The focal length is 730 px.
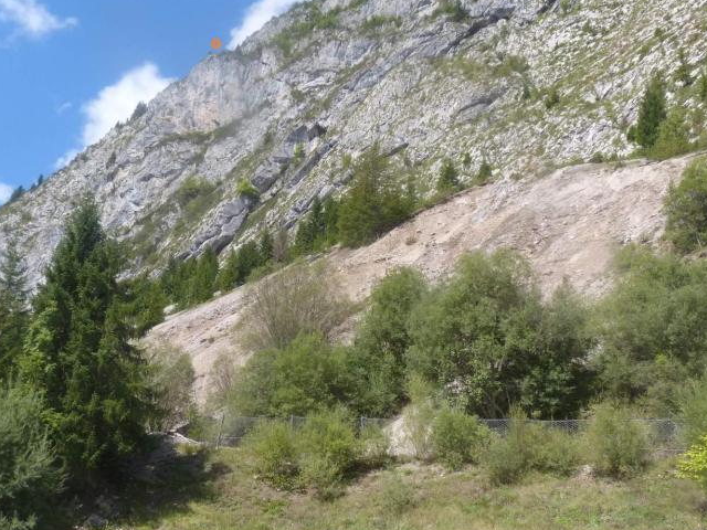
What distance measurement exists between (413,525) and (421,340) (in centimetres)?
1217

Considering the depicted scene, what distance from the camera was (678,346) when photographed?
103 ft

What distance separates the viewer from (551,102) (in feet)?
263

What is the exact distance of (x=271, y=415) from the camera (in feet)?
112

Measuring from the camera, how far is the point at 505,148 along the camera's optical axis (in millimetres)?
79693

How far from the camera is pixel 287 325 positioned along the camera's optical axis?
44680mm

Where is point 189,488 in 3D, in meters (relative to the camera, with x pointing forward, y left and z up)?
(27.97, 6.38, -8.70)

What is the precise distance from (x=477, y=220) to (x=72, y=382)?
111 feet

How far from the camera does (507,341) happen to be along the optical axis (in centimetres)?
3283

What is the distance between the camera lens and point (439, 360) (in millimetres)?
33906

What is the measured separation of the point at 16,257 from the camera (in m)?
33.0

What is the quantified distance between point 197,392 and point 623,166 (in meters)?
32.1

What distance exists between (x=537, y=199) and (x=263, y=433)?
98.0ft

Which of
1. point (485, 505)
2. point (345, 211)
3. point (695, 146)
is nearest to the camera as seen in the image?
point (485, 505)

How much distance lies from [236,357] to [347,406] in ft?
46.0

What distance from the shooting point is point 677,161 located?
4821 cm

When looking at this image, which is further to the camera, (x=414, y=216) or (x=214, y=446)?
(x=414, y=216)

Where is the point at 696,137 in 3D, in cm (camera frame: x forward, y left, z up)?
(5446, -2427, 903)

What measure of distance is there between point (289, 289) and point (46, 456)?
81.7 feet

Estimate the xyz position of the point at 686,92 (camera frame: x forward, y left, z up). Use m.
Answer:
(64.36, -27.83, 14.47)

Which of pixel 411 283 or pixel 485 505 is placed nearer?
pixel 485 505

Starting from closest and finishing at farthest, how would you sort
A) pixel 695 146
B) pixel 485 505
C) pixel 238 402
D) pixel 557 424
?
pixel 485 505, pixel 557 424, pixel 238 402, pixel 695 146

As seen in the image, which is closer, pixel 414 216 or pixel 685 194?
pixel 685 194
